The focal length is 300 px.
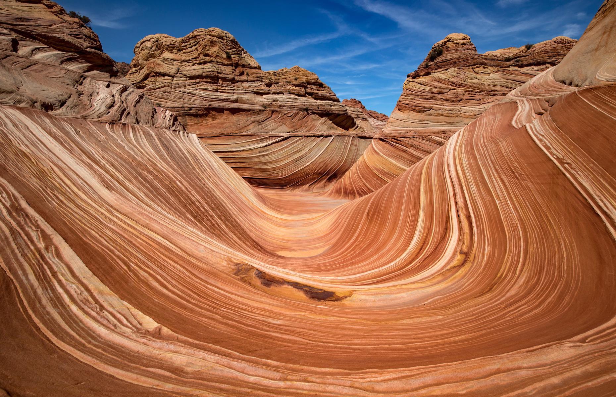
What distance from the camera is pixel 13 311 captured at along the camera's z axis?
38.3 inches

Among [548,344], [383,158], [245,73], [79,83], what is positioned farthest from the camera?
[245,73]

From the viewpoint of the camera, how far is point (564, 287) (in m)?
1.64

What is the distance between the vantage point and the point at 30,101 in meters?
2.88

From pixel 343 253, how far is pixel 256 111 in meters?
7.17

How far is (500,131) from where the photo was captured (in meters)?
3.11

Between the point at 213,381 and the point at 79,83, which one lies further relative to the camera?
the point at 79,83

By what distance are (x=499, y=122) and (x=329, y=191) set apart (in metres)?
6.28

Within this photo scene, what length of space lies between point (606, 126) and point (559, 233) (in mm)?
873

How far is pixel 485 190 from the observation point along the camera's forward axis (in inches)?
99.9

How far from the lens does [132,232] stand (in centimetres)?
184

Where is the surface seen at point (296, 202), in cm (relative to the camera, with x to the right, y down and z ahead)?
(-28, 9, 746)

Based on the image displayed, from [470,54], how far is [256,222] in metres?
8.11

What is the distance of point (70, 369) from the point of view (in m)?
0.86

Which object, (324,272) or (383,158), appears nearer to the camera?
(324,272)

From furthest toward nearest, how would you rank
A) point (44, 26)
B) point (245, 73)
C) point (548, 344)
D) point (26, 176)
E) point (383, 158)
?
point (245, 73) → point (383, 158) → point (44, 26) → point (26, 176) → point (548, 344)

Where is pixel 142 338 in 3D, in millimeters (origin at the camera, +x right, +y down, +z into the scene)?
(-583, 495, 1070)

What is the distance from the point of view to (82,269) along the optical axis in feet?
4.31

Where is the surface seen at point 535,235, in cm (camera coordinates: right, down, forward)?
(150, 25, 201)

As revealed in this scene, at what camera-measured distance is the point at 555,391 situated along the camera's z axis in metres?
0.95

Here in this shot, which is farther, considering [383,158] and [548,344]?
[383,158]

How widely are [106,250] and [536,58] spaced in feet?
34.7

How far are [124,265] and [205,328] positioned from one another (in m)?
0.59
